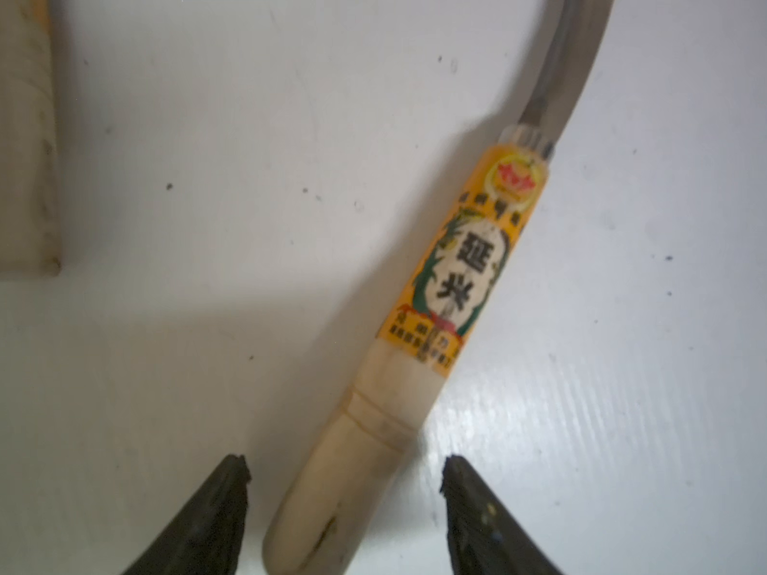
How far are the fingers' ends from the worn yellow paper label at pixel (429, 323)? Reply in plain English.
Answer:
Distance from the fingertips to the worn yellow paper label at pixel (429, 323): 4.8 centimetres.
